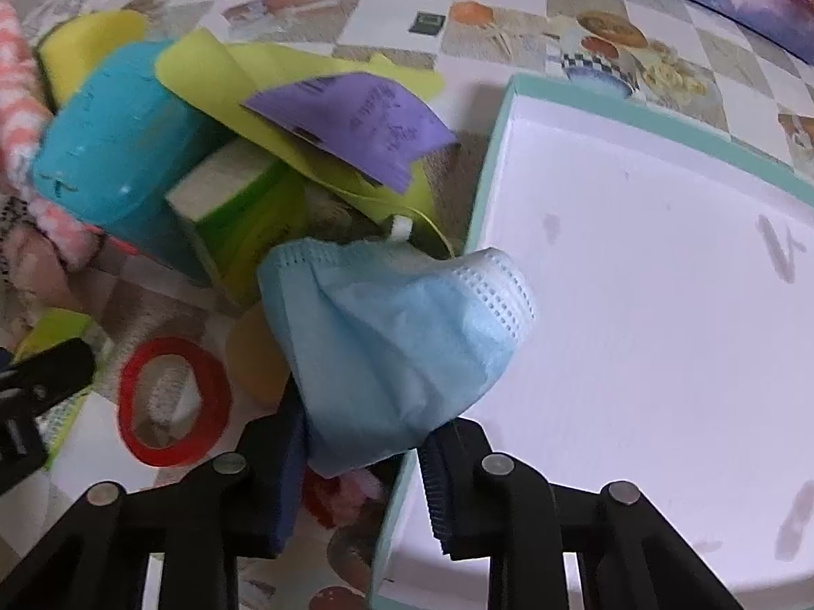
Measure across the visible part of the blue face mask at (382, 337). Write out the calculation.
Real span ≈ 6.5 cm
Edge pixels: (290, 365), (529, 294)
Apparent span = sqrt((529 - 290)^2 + (365 - 294)^2) = 249 px
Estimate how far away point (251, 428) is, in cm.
9.2
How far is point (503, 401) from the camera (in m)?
0.154
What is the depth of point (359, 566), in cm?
13.9
